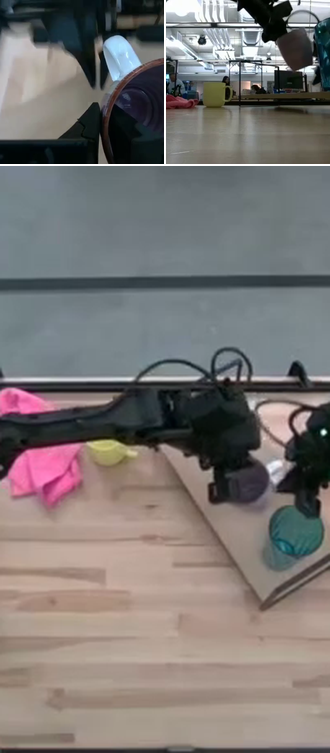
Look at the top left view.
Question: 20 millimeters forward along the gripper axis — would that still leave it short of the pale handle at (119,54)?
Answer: no

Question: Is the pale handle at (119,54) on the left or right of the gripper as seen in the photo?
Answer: The pale handle at (119,54)? right.

